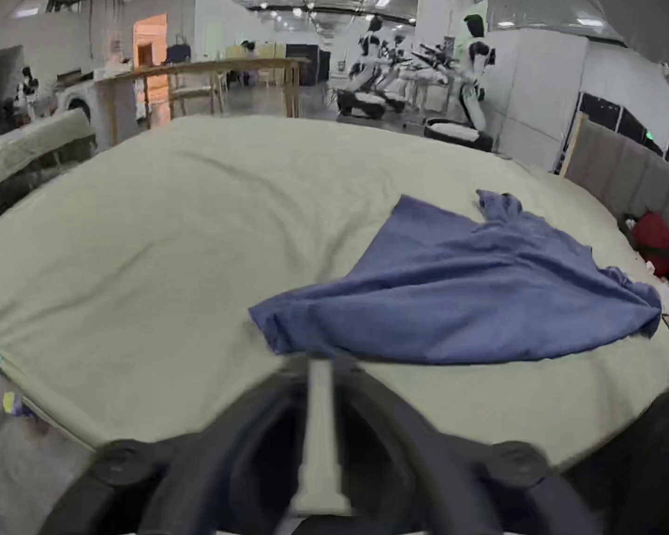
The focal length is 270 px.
[request] Along the viewing direction, how far away is the spot at (513, 137), in m? Round it.
[reply] 2.5m
[request] Which is nearest the camera out of the spot at (213, 81) and the spot at (287, 161)?
[reply] the spot at (287, 161)
[request] How far does the camera sit from the spot at (516, 94), in m? Round it.
[reply] 2.3m
[request] Can you tell how far the spot at (495, 111) is from the camera, in m? Round it.
[reply] 2.7m
[request] depth of the spot at (550, 218)
[m] Round it.
[reply] 0.5m
[request] If you stretched a string from the spot at (184, 215) straight to the spot at (287, 161), how long would it be, in m? Round it.
[reply] 0.3m
